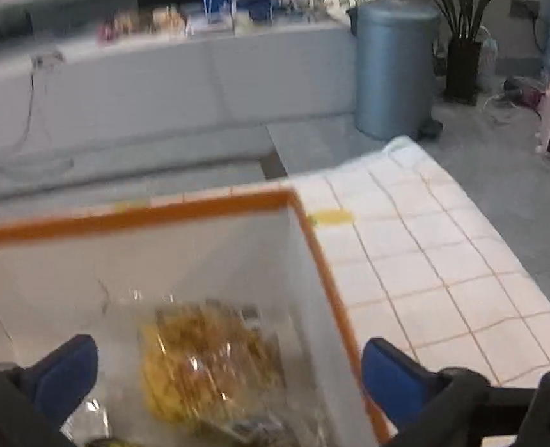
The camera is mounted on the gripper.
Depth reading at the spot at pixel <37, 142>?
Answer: about 1.39 meters
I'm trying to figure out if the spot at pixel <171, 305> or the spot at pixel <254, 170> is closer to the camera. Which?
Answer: the spot at pixel <171, 305>
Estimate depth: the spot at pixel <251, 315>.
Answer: about 0.30 meters
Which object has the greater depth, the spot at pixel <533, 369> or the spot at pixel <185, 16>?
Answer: the spot at pixel <185, 16>
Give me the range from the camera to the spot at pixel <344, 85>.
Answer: about 1.51 meters
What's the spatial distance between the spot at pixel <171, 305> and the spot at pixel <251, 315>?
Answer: about 0.05 meters
